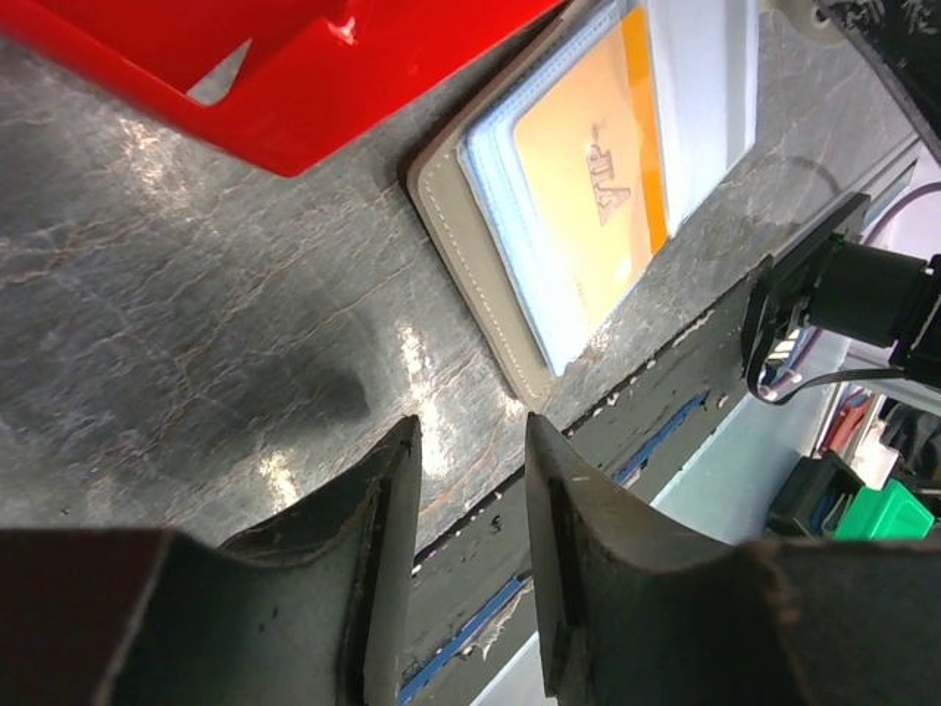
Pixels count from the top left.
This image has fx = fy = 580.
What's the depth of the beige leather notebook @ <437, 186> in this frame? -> 13.0 centimetres.
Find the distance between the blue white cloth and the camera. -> 13.1 centimetres.
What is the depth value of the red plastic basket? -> 6.1 centimetres.
